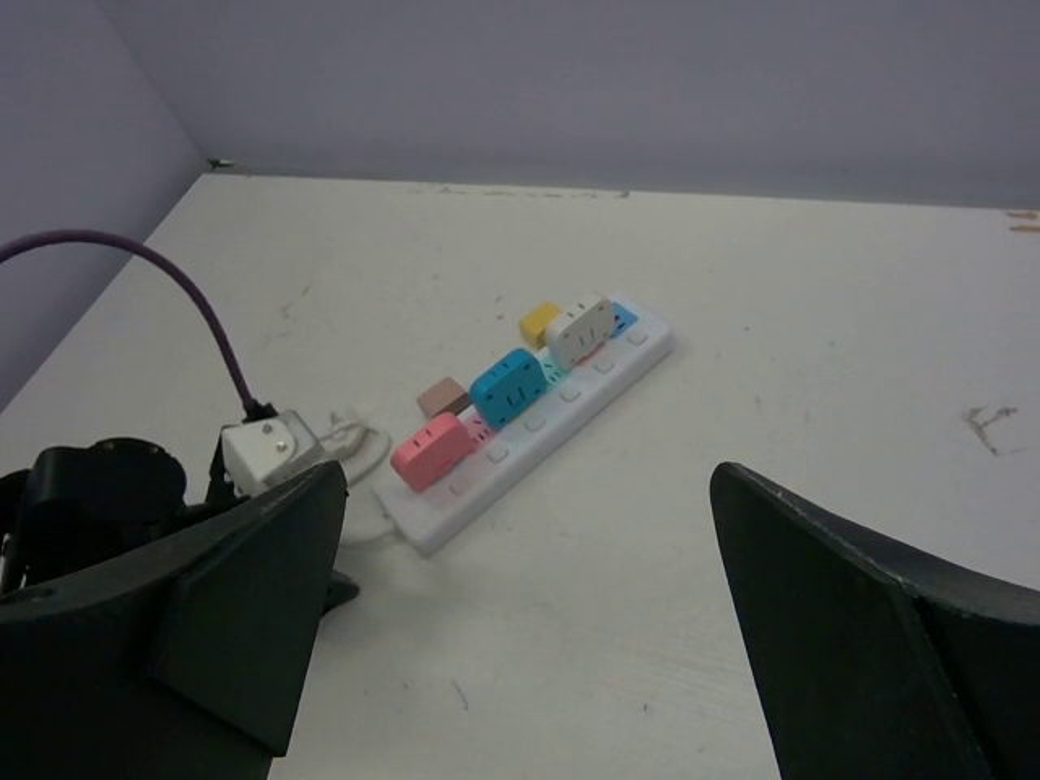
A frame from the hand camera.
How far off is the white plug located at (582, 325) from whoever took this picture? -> 56.2 cm
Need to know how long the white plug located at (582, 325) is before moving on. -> 7.0 cm
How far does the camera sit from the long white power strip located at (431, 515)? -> 53.8 cm
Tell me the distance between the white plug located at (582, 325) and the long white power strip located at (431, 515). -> 20.9 cm
